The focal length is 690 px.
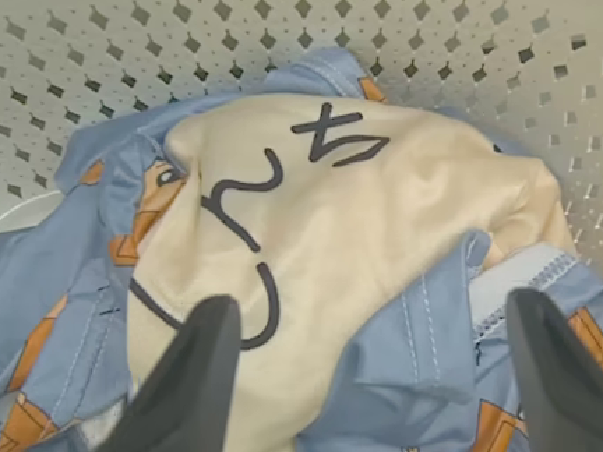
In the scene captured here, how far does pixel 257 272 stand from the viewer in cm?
18.9

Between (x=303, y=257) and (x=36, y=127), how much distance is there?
0.112m

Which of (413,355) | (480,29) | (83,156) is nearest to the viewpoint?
(413,355)

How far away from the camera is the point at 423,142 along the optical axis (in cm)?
20.8

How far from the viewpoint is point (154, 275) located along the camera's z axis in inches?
7.60

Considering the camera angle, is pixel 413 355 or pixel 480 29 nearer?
pixel 413 355

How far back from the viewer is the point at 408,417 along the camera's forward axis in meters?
0.189

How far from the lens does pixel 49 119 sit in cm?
24.1

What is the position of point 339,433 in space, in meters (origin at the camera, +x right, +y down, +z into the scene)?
(0.011, 0.058, 0.197)

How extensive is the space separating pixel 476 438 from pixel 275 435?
5.9cm

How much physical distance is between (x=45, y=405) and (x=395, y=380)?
109 mm

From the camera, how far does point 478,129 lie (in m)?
0.235

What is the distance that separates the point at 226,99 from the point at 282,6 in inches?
1.55

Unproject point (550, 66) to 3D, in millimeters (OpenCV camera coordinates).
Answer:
(76, -49, 205)

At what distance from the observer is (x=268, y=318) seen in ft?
0.612

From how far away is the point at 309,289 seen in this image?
0.611 ft

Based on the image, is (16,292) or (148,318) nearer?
(148,318)

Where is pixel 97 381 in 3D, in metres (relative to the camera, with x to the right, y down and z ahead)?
(-0.059, 0.045, 0.210)

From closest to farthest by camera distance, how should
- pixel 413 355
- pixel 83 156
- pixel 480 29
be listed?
pixel 413 355 → pixel 480 29 → pixel 83 156

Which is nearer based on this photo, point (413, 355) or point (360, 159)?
point (413, 355)

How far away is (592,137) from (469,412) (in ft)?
0.300

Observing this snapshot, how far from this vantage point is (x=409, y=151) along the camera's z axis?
0.673 feet
